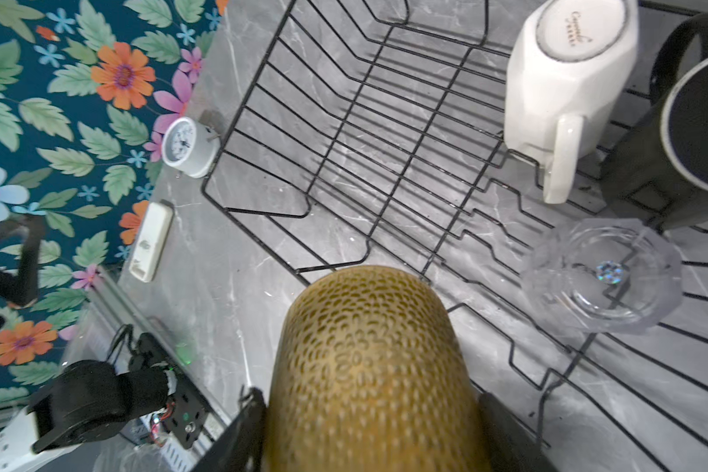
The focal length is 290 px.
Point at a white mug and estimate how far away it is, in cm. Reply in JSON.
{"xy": [574, 55], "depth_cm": 17.4}
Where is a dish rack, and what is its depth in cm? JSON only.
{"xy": [366, 126], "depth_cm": 39.1}
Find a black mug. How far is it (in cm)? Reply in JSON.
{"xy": [688, 168], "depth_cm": 15.8}
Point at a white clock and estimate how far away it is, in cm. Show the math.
Position in the image: (190, 141)
Edges: (164, 135), (214, 158)
Size in the image = √((214 - 164)² + (158 - 135)²) = 55 px
Physical size ≈ 9.6 cm
Distance from the camera = focal length × physical size / size in the image = 290 × 9.6 / 55 = 50.6 cm
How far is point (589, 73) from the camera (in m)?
0.172
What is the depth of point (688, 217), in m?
0.193
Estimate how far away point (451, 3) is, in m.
0.364
